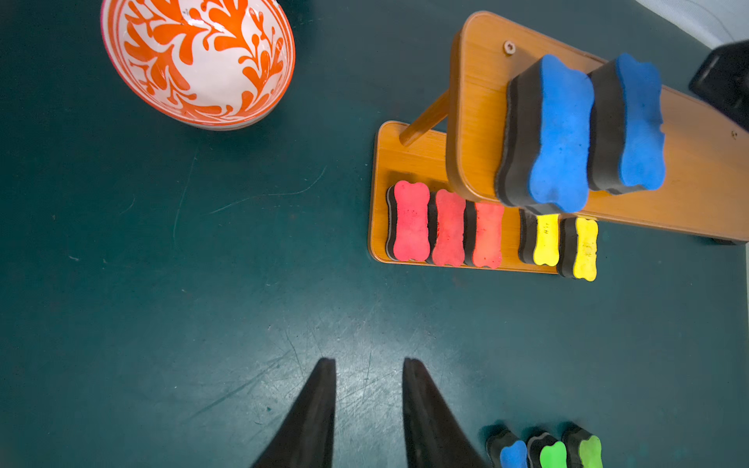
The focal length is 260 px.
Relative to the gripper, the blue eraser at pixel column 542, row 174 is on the right.
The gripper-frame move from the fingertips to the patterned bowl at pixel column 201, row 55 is 0.14m to the left, 0.11m up and 0.18m forward.
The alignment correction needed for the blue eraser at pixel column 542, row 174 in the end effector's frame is 0.08m to the right and 0.05m up.
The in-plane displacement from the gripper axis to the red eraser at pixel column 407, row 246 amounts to 0.03m to the right and 0.04m down.
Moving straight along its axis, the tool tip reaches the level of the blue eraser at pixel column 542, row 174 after 0.05m.
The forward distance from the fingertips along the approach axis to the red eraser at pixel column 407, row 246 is 0.15m.
